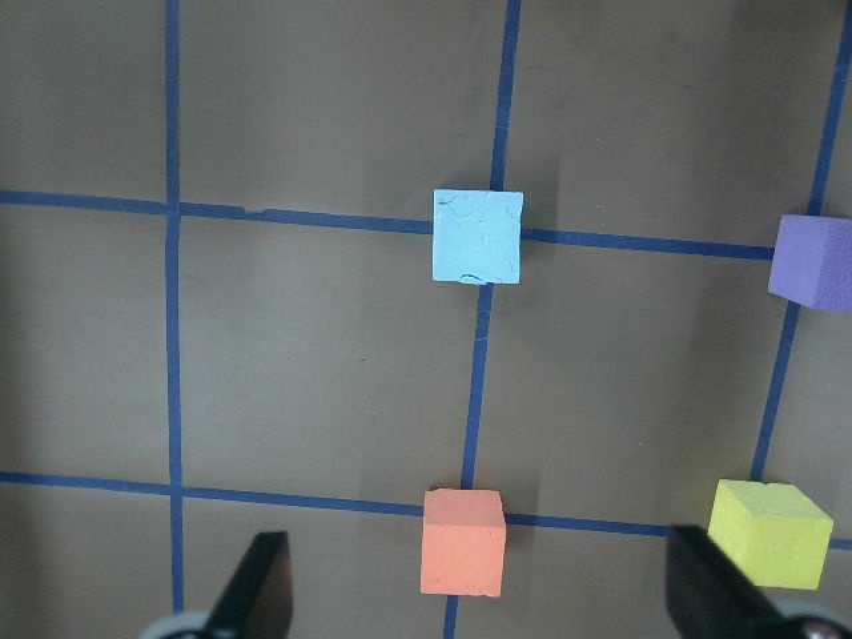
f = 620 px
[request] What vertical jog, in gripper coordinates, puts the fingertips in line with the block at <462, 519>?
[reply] Down 5.1 inches.
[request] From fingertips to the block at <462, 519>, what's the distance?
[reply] 12.9 inches.
